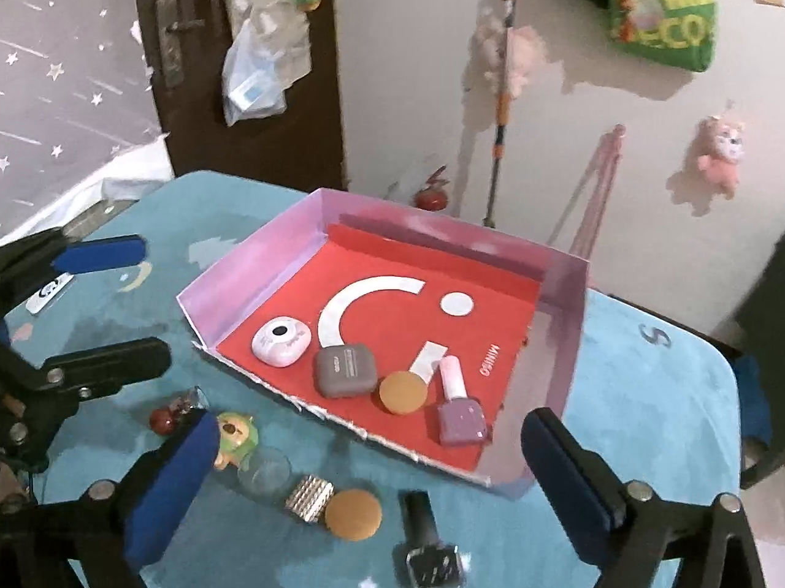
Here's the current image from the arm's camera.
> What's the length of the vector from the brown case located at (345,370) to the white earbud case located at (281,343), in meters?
It comes to 0.062 meters.
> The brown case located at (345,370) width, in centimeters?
Something like 5.2 centimeters.
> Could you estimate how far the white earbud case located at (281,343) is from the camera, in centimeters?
About 31.9 centimeters.
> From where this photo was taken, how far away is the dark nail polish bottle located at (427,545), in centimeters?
About 20.5 centimeters.
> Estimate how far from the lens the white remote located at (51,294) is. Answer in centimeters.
Estimated at 41.6 centimeters.
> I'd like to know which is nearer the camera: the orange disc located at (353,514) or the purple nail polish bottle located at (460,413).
The orange disc, I think.
